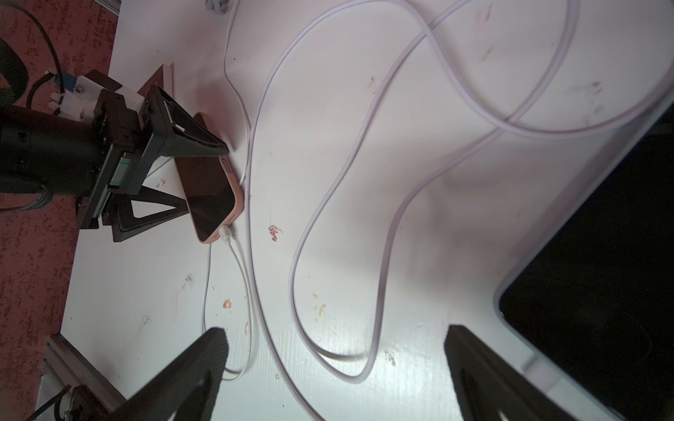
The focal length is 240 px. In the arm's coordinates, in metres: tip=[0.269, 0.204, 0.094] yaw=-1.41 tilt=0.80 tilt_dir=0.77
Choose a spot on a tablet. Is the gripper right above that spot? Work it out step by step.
Tablet: at (602, 273)
Where the gripper would land: (395, 303)
Gap right in the image ~ 0.102 m
Gap up in the image ~ 0.025 m
Image right, in the arm's axes = (cos(yaw), sin(yaw)) = (cos(-1.41), sin(-1.41)) = (0.160, -0.987)
Image up, in the arm's axes = (-sin(yaw), cos(yaw)) = (0.987, 0.160)
Move = gap right * image right + gap up * image up = 0.102 * (0.160, -0.987) + 0.025 * (0.987, 0.160) = (0.041, -0.097) m
Goal = tip + move = (0.269, 0.204) + (0.041, -0.097) = (0.310, 0.107) m
Distance to move = sqrt(0.041**2 + (-0.097)**2) = 0.105 m
Lined up (within 0.02 m)? 0.105 >= 0.02, so no
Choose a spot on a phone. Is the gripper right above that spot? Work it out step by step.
Phone: at (209, 193)
Where the gripper would land: (395, 303)
Gap right in the image ~ -0.210 m
Gap up in the image ~ 0.094 m
Image right, in the arm's axes = (cos(yaw), sin(yaw)) = (cos(-1.41), sin(-1.41)) = (0.160, -0.987)
Image up, in the arm's axes = (-sin(yaw), cos(yaw)) = (0.987, 0.160)
Move = gap right * image right + gap up * image up = -0.210 * (0.160, -0.987) + 0.094 * (0.987, 0.160) = (0.059, 0.222) m
Goal = tip + move = (0.269, 0.204) + (0.059, 0.222) = (0.328, 0.426) m
Distance to move = sqrt(0.059**2 + 0.222**2) = 0.230 m
Lined up (within 0.02 m)? 0.230 >= 0.02, so no
